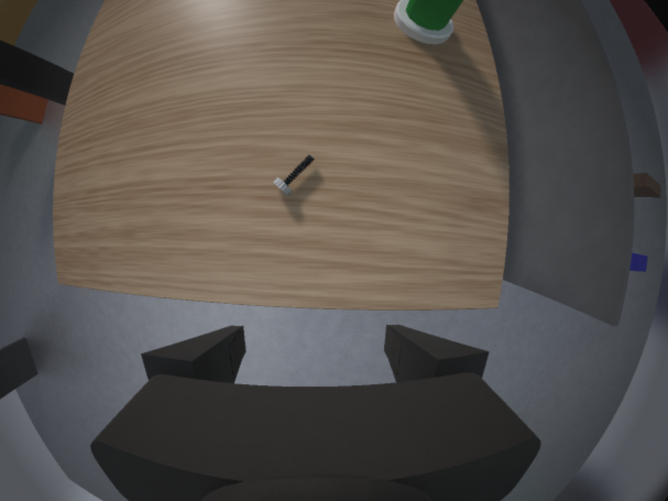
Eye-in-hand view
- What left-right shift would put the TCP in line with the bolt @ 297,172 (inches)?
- 0.7 inches left.
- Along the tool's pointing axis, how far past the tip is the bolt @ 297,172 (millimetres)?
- About 174 millimetres.
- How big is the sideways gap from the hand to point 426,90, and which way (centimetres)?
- 14.8 centimetres right.
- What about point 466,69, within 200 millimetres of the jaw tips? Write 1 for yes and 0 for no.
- 0
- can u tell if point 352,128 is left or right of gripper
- Right.
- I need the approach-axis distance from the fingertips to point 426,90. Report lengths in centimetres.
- About 18.3 centimetres.
